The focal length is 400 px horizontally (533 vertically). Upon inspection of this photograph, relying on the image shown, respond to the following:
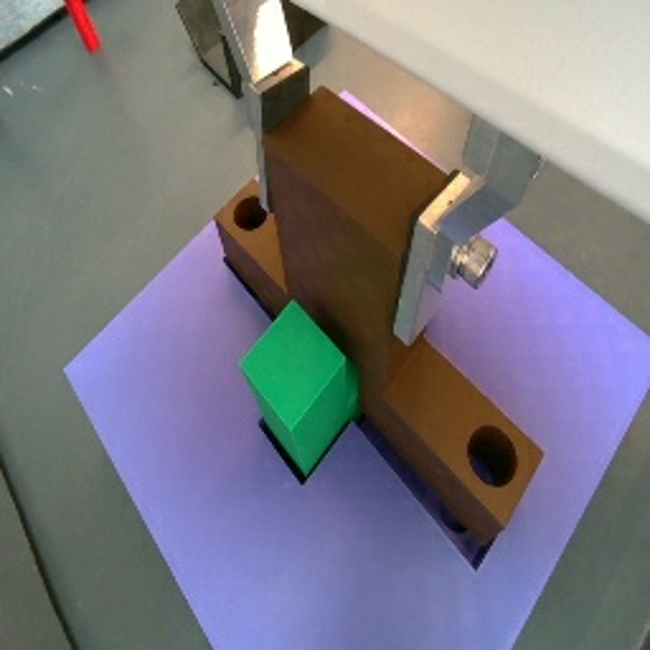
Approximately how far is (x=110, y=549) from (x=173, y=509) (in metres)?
0.081

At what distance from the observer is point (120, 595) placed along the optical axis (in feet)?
0.753

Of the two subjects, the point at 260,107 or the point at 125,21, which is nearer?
the point at 260,107

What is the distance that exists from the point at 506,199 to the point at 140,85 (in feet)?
1.321

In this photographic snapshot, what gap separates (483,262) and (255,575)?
141 millimetres

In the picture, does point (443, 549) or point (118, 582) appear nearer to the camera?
point (443, 549)

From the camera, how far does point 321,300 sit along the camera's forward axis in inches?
6.95

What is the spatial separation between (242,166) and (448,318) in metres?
0.210

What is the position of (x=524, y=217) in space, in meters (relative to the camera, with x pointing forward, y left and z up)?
(0.302, -0.158, 0.064)

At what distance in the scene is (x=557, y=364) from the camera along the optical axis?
20.3cm

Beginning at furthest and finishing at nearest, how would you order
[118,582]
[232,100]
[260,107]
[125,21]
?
[125,21] → [232,100] → [118,582] → [260,107]

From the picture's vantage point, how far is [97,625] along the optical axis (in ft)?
0.737

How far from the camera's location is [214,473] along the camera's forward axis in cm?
19.7

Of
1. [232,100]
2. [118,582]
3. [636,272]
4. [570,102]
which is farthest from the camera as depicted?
[232,100]

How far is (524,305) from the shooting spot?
216 mm

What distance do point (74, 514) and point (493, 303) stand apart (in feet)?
0.886

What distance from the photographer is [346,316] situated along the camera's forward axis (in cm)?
16.5

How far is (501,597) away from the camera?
0.168 m

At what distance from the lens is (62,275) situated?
0.315 m

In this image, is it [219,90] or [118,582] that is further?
[219,90]

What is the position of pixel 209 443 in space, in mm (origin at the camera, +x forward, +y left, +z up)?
(202, 55, -44)

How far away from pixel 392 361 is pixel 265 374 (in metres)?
0.053

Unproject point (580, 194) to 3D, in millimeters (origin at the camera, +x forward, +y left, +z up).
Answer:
(305, -204, 78)
